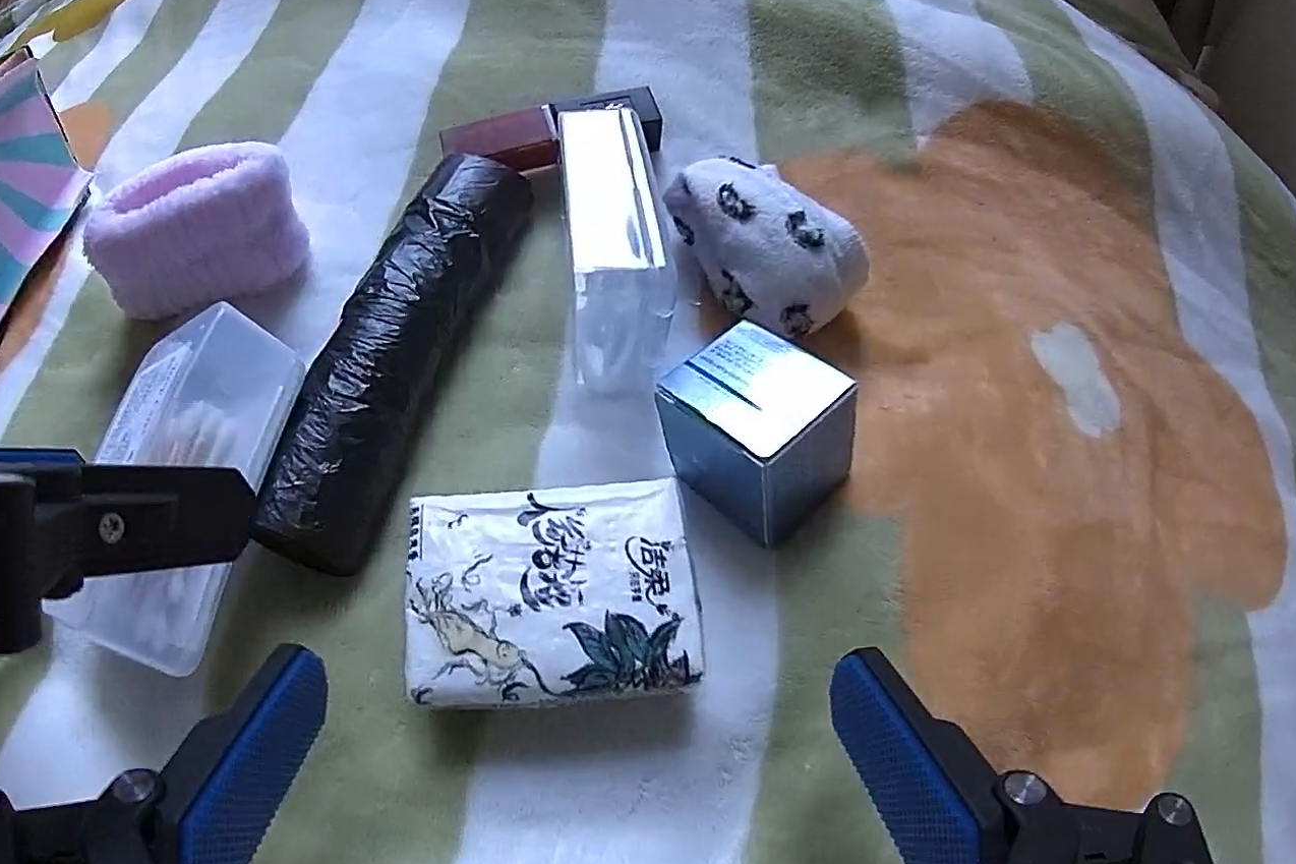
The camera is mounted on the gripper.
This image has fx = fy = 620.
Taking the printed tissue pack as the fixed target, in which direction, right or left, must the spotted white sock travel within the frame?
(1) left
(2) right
(1) left

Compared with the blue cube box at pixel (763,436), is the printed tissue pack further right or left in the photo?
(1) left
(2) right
(1) left

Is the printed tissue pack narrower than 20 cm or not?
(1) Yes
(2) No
(1) Yes

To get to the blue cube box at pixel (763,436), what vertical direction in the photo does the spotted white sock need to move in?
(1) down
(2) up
(1) down

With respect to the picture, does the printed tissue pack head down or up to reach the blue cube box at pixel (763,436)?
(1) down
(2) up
(2) up

